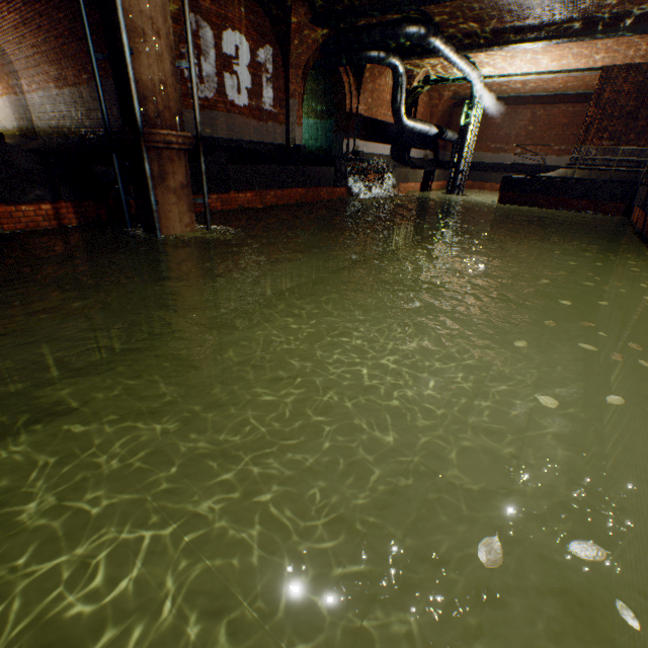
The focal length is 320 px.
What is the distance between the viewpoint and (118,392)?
7.44 meters

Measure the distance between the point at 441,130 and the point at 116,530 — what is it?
22.4m

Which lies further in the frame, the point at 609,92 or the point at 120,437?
the point at 609,92

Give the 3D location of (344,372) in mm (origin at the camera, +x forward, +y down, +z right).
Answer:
(9383, 1393, 601)

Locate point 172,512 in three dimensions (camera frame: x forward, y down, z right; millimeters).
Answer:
(5469, 3187, -2555)

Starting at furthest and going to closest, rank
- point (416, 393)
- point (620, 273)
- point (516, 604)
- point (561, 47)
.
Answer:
point (561, 47) > point (620, 273) > point (416, 393) > point (516, 604)

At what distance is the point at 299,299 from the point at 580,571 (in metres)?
10.2

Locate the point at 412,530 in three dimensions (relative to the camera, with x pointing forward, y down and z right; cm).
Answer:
(532, 339, 146)

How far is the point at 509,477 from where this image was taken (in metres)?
6.11

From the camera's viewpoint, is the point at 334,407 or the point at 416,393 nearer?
the point at 334,407

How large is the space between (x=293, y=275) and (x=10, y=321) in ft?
26.8

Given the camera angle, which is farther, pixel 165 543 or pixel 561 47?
pixel 561 47

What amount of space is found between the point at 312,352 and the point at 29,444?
22.1ft

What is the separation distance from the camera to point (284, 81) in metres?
12.1

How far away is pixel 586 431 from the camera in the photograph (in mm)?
6723

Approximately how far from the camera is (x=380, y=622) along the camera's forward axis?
4227mm

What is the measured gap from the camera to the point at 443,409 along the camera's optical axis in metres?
8.22

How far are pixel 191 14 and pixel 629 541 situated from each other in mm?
14426

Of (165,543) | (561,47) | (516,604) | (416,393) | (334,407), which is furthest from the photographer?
(561,47)

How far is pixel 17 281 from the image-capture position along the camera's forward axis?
19.9ft

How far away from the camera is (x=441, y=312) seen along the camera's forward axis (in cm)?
1402

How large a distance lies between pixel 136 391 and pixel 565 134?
29928mm

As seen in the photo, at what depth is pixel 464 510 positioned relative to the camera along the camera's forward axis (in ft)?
18.4
